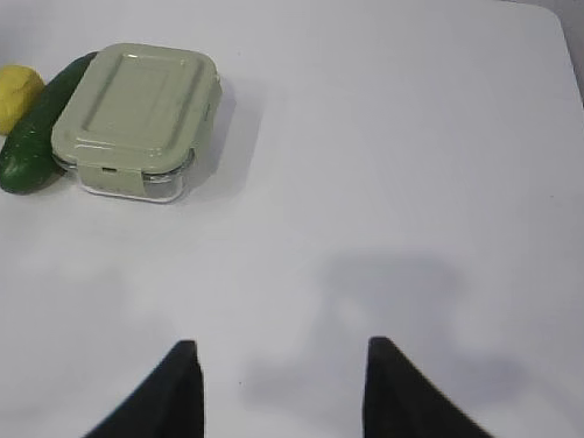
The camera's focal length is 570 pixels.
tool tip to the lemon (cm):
44.1
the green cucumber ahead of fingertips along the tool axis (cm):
32.9
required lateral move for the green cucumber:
left
